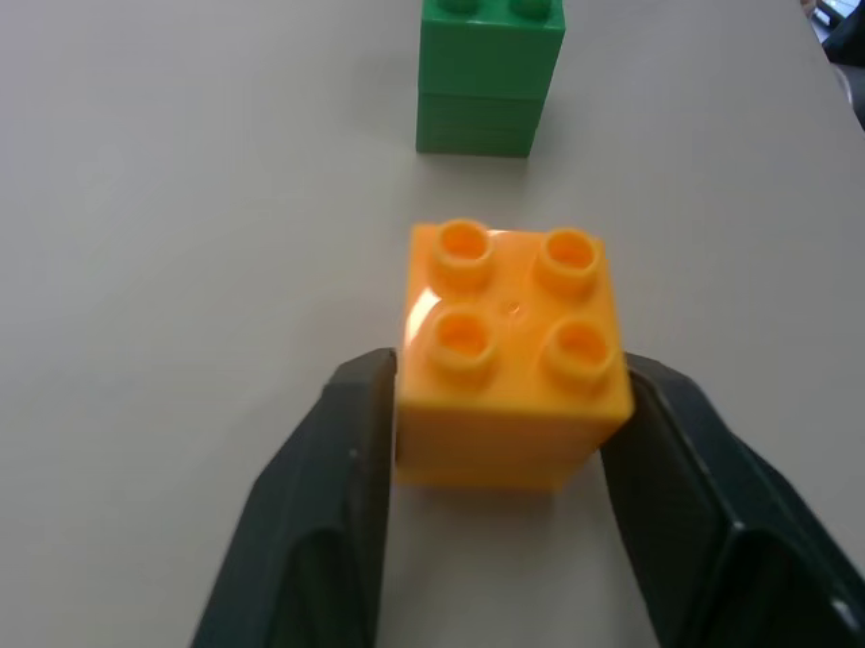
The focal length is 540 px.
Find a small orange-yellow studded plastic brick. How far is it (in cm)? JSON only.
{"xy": [515, 388], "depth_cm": 7.6}
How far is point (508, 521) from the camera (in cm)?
9.5
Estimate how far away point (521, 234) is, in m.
0.090
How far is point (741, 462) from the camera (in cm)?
6.4
